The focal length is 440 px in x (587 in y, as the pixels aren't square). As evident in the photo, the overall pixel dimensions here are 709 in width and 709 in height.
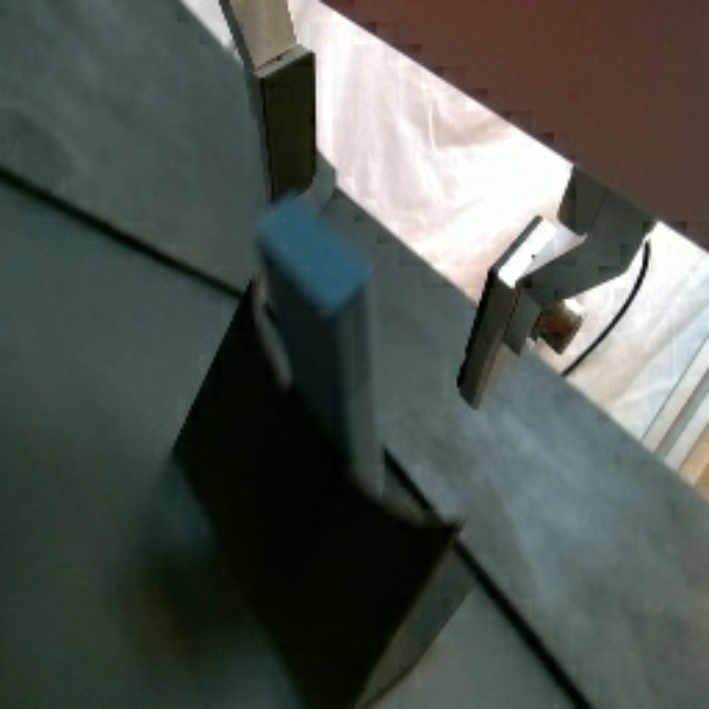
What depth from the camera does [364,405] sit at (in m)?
0.146

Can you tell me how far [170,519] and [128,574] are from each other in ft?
0.103

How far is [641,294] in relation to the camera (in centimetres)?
51.3

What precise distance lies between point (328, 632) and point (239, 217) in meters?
0.387

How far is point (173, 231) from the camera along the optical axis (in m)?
0.398

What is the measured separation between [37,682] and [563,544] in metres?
0.357

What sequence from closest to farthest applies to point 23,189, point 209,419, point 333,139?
point 209,419 → point 23,189 → point 333,139

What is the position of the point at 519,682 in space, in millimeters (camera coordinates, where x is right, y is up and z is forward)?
(107, -151, 267)

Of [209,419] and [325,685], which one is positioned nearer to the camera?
[325,685]

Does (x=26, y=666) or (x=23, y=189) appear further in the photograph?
(x=23, y=189)

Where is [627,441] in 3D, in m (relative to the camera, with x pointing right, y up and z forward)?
(0.268, -0.060, 0.410)

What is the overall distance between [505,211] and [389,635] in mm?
576

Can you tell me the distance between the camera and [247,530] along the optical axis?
0.177 m

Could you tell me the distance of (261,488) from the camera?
17.6cm

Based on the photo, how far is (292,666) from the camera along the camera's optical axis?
0.513ft

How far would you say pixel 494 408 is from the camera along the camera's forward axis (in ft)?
1.397

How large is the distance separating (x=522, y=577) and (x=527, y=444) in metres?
0.101

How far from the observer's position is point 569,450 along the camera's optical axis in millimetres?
402

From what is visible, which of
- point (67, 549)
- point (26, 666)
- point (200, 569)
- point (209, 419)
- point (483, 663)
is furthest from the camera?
point (483, 663)

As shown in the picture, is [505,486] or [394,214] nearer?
[505,486]

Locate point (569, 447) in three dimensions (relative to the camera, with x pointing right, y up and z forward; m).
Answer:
(0.208, -0.063, 0.403)

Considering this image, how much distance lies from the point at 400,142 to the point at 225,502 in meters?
0.636

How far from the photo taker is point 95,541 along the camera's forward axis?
143 mm
